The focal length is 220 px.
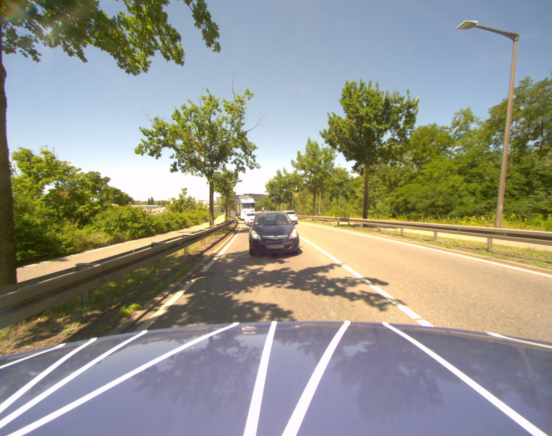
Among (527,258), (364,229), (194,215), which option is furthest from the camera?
(194,215)

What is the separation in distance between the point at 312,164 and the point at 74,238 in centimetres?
2131

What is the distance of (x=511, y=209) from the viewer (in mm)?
16581

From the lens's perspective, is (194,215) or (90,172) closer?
(90,172)

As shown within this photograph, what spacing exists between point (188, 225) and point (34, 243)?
13.2 metres

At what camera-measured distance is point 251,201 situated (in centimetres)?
3818

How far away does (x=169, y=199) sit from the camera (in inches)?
1168

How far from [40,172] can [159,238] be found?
5.40m

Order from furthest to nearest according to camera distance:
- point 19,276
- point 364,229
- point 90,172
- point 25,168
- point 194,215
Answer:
point 194,215 → point 90,172 → point 364,229 → point 25,168 → point 19,276

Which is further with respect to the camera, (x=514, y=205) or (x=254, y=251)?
(x=514, y=205)

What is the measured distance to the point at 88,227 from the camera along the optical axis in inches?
377

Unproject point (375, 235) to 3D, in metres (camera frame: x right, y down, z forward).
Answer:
(5.39, 0.95, 11.71)

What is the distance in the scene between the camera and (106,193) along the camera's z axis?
1665cm

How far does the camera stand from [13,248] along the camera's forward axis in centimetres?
597

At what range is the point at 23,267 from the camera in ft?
18.5

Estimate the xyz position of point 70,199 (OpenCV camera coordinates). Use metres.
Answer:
(-9.02, -0.81, 9.45)

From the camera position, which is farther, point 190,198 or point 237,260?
point 190,198

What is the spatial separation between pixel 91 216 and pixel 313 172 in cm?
2140

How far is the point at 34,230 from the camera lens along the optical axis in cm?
613

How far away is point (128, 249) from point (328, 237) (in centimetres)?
952

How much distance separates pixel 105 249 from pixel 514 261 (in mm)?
13252

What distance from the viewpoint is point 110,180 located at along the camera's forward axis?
713 inches

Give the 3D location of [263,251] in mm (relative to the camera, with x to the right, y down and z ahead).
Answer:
(-367, 1007, 6557)
